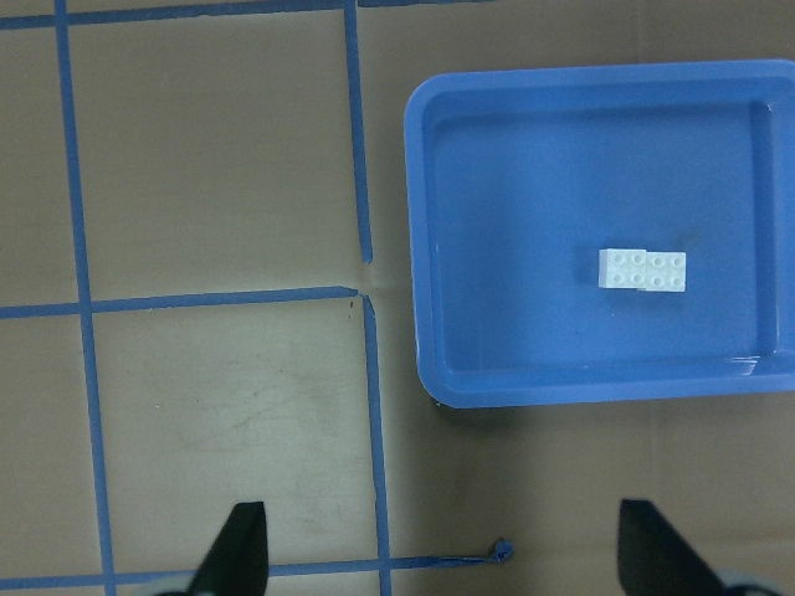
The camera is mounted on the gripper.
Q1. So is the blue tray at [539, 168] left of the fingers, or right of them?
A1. From the hand's current position, the blue tray at [539, 168] is to the right.

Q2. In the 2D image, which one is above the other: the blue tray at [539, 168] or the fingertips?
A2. The blue tray at [539, 168] appears above the fingertips in the 2D image.

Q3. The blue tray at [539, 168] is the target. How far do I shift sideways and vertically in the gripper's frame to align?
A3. In the tool frame, pointing the fingers straight at the blue tray at [539, 168] calls for a shift of 4.0 in to the right and 5.2 in up.

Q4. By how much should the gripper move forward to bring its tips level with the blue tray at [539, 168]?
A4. Projected onto the approach axis, the distance from the fingertips to the blue tray at [539, 168] comes to 13.6 in.

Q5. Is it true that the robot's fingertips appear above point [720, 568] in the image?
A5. Yes.

